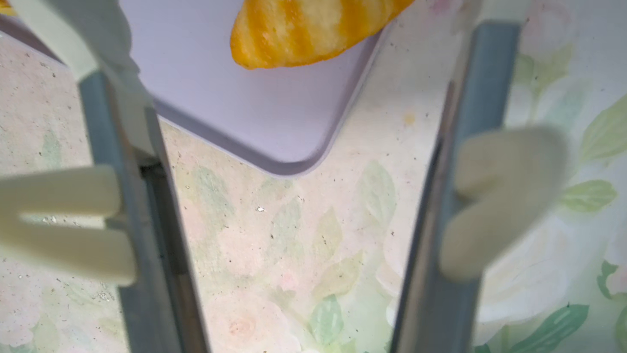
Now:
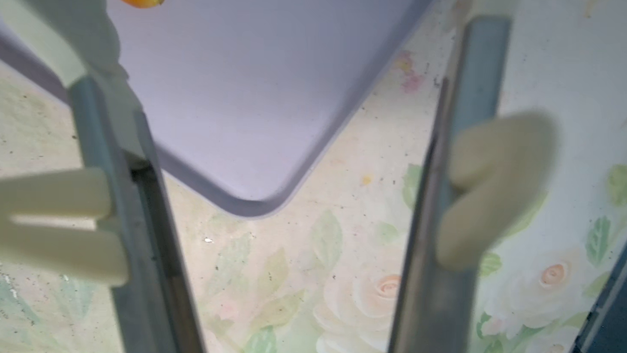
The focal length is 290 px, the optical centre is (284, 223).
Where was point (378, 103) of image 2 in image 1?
[407, 34]
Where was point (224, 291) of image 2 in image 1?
[282, 259]
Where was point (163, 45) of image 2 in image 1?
[202, 38]
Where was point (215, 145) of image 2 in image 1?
[254, 115]
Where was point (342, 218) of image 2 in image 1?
[389, 165]
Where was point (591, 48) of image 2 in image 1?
out of view
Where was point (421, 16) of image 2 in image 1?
out of view
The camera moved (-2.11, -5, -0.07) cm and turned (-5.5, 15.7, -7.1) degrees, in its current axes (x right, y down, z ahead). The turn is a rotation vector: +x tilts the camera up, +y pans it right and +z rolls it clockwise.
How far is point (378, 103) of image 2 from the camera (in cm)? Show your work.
Same point in image 1: (407, 34)
Lens distortion: small, but non-square pixels can throw off triangulation
Estimated depth ≈ 19.3 cm
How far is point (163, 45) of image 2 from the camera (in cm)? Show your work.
Same point in image 1: (202, 38)
Lens distortion: small, but non-square pixels can throw off triangulation
Estimated depth ≈ 16.7 cm
